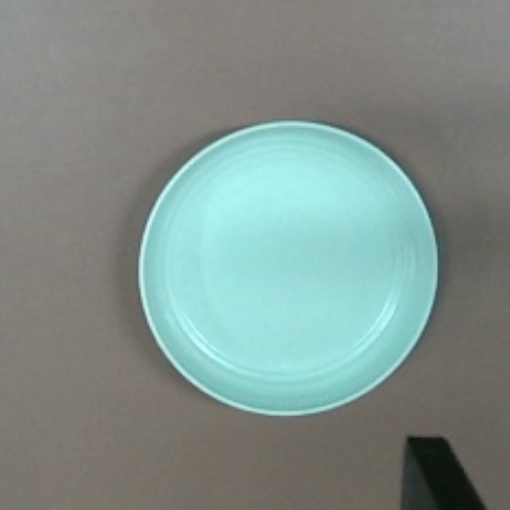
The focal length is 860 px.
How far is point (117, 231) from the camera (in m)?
0.586
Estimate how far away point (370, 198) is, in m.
0.583
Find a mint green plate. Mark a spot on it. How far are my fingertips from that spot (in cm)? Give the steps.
Where the fingertips would meet: pixel (153, 478), depth ≈ 16.4 cm
Mint green plate: pixel (291, 258), depth ≈ 58.6 cm
Forward = object depth - fingertip depth = 58.6 - 16.4 = 42.2 cm
Right of the fingertips ≈ 6.8 cm
Down from the fingertips ≈ 0.7 cm
Total distance = √(forward² + right² + down²) = √(42.2² + 6.8² + 0.7²) = 42.8 cm
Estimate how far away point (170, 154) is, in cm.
58.2
